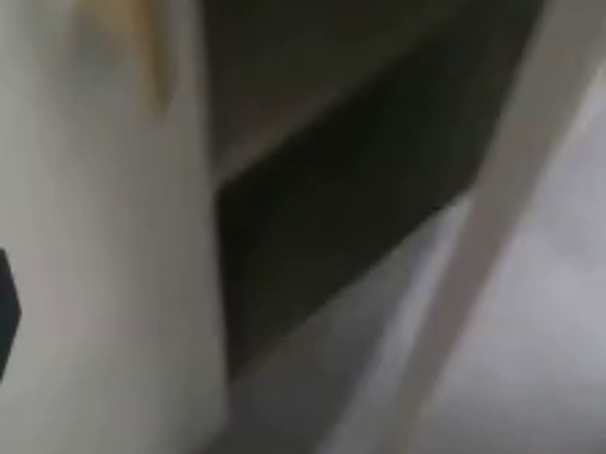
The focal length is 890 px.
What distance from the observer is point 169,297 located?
1.599 ft

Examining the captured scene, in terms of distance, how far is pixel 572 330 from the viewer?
0.879m

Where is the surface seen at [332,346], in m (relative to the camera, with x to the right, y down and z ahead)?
(0.027, 0.113, 0.831)

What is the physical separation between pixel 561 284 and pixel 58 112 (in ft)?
2.250

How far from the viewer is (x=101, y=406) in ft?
1.740

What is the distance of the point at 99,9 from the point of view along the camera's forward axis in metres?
0.288

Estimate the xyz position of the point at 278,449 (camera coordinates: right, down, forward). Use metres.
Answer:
(-0.022, 0.201, 0.783)

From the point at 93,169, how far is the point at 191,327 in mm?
215

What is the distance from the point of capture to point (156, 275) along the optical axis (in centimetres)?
45.9

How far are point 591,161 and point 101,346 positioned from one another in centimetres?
66.1

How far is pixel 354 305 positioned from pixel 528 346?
0.577 ft

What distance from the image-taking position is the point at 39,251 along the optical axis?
36.1cm

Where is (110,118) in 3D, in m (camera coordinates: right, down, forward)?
(-0.072, -0.040, 0.334)

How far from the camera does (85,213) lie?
0.368m

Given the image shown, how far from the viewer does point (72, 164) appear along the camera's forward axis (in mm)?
336

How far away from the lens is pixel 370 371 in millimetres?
827
